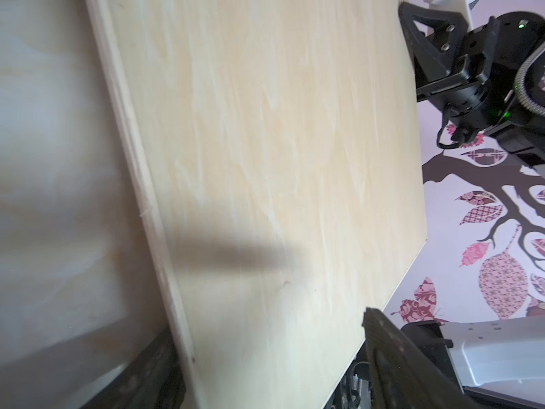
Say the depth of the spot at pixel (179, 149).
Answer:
7.5 centimeters
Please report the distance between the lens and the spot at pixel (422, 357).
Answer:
7.1 centimeters
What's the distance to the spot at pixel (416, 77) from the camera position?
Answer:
26.5 centimeters
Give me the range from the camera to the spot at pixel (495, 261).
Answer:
54.5 centimeters
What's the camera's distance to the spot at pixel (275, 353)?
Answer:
11.3 centimeters
